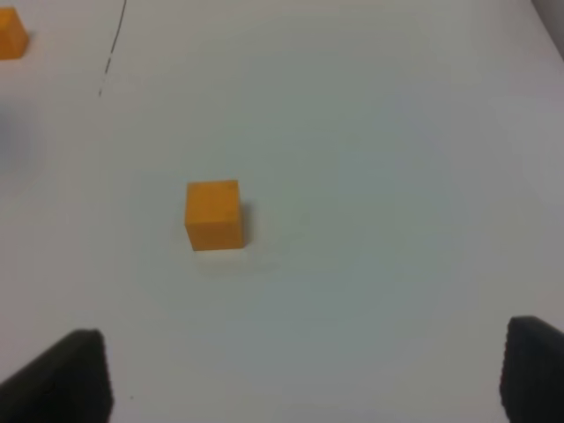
Prompt: Determine if the orange cube located at (212, 218) is positioned left of the end effector. Format: JSON
Response: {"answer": true}

Prompt: How far forward along the gripper's pointing direction does the orange cube located at (212, 218) sit relative to the gripper's fingertips (centimetres)? Format: JSON
Response: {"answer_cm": 24.7}

